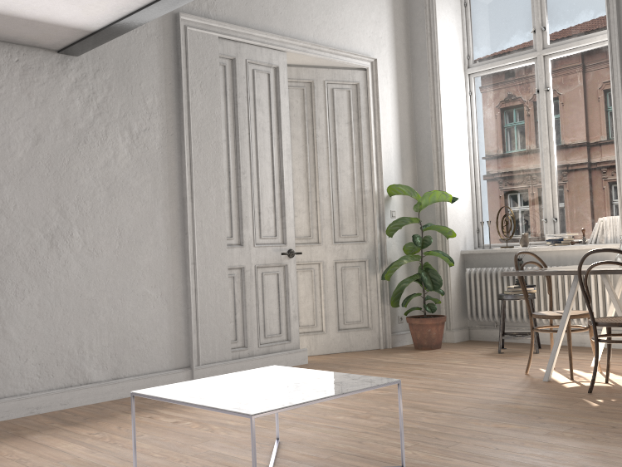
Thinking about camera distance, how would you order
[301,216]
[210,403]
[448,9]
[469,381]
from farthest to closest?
[448,9] → [301,216] → [469,381] → [210,403]

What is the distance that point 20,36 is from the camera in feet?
15.6

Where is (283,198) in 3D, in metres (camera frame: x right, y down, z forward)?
(-0.24, -0.32, 6.56)

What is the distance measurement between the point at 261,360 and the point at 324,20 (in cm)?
325

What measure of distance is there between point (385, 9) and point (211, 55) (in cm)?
243

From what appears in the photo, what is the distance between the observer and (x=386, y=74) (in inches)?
300

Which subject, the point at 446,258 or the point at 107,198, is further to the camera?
the point at 446,258

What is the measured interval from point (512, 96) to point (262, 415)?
5781mm

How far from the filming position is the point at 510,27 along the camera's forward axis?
7.61 meters

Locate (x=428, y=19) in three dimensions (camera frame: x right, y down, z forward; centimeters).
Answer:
(124, -225, 771)

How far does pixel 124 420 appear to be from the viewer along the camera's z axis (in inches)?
180

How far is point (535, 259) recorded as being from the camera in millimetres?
7189

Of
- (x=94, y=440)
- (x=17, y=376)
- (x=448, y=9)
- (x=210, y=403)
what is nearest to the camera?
(x=210, y=403)

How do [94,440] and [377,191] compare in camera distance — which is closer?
[94,440]

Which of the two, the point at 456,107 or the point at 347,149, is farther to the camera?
the point at 456,107

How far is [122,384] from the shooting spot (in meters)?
5.31

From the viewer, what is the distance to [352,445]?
3695mm

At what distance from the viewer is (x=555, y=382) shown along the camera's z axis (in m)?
5.12

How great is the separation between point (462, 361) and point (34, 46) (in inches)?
164

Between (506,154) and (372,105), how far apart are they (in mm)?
1515

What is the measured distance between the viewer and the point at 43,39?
15.9 feet

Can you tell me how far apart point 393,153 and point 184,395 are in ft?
16.3

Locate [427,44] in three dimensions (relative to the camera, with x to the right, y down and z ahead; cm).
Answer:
(122, -198, 770)
